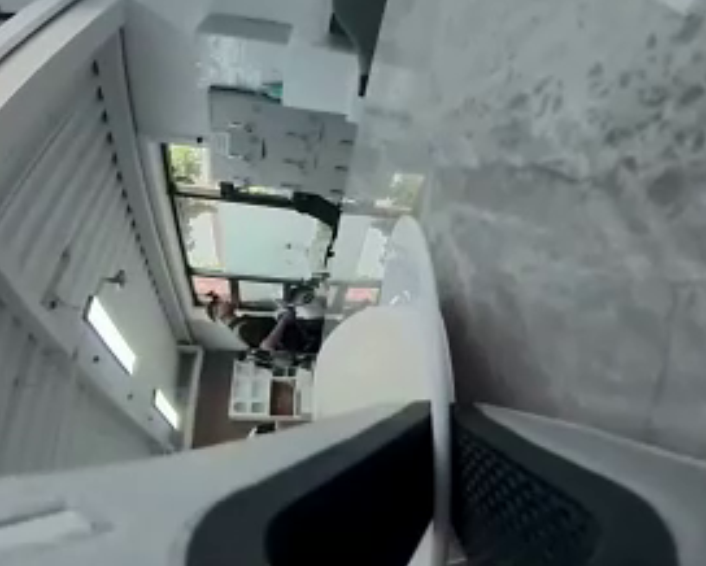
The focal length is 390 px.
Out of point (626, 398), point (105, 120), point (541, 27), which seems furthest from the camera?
point (105, 120)

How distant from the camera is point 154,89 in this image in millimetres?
3062

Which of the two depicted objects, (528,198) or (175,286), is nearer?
(528,198)

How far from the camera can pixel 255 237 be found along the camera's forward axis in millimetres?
5005

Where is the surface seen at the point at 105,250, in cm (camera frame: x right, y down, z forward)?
(-242.2, -24.5, 368.4)

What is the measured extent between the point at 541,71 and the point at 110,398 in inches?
177.11

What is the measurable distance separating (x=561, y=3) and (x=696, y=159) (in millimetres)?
64

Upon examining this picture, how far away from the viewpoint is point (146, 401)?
4767 mm

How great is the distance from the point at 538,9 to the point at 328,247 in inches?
163.87

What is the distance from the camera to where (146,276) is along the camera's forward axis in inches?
191.96

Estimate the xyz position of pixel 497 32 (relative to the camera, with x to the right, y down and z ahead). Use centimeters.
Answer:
(4.9, -9.1, 11.7)

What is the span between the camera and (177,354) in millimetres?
6071

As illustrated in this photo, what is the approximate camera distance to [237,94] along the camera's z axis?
8.820 ft

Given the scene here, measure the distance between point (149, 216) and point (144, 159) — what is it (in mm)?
719

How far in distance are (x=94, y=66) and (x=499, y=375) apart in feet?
12.66

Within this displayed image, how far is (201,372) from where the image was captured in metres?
6.05

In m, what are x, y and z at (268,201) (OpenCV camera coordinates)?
(-1.008, -0.937, 4.609)

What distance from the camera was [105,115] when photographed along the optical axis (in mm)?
3179

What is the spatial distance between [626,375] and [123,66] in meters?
3.80

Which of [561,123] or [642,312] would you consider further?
[561,123]

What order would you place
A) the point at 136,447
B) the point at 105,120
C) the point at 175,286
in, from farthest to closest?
the point at 175,286, the point at 136,447, the point at 105,120

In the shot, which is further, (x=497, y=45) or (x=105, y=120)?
(x=105, y=120)

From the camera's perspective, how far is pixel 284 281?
5.76 m
